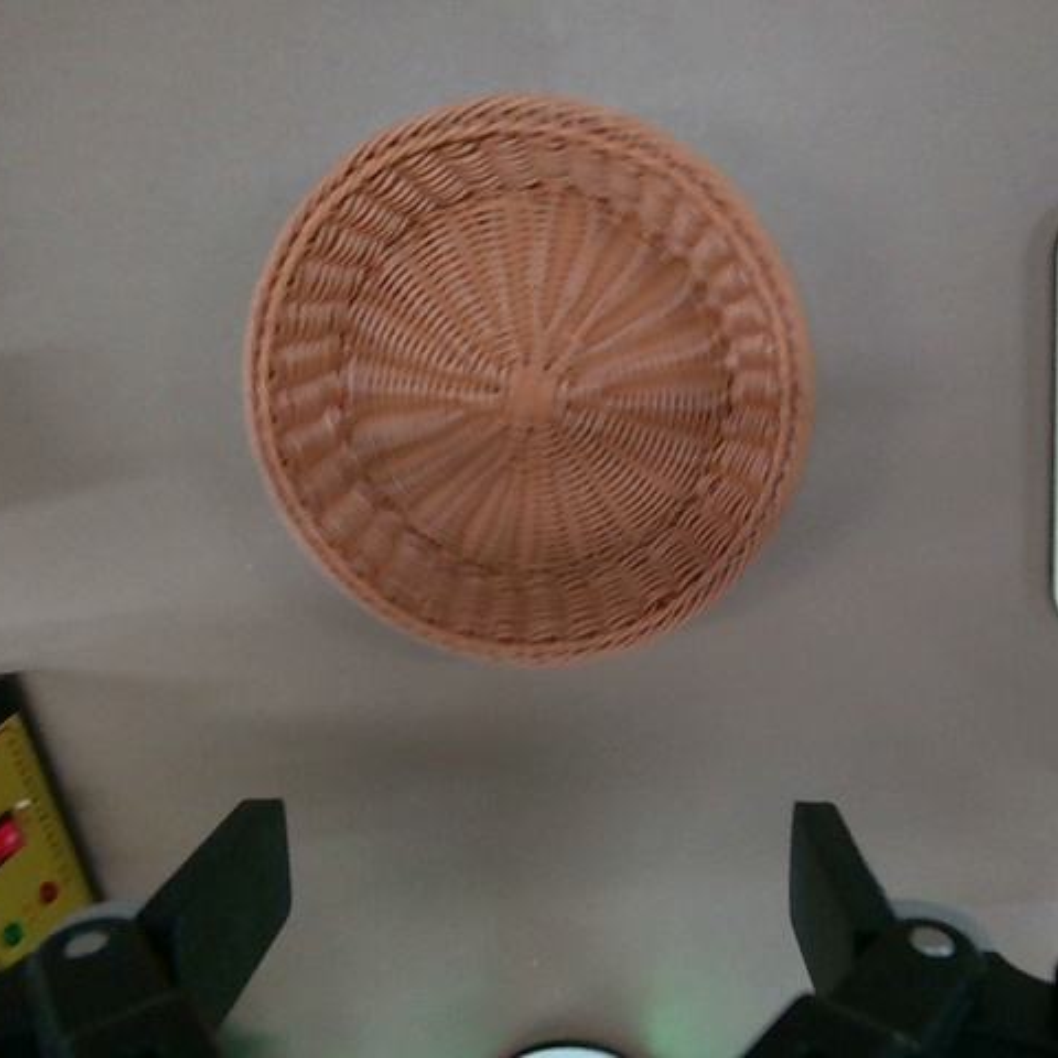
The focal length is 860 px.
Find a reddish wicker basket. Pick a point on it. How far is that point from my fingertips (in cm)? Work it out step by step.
Where the fingertips would meet: pixel (546, 814), depth: about 16.3 cm
Reddish wicker basket: pixel (527, 386), depth: about 48.1 cm
Ahead = object depth - fingertip depth = 48.1 - 16.3 = 31.8 cm
Right of the fingertips: about -3.4 cm
Down from the fingertips: about -13.9 cm
Straight-line distance = sqrt(ahead^2 + right^2 + down^2) = sqrt(31.8^2 + (-3.4)^2 + (-13.9)^2) = 34.9 cm
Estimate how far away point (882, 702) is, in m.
0.559
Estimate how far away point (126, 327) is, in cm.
48.1
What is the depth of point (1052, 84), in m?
0.441
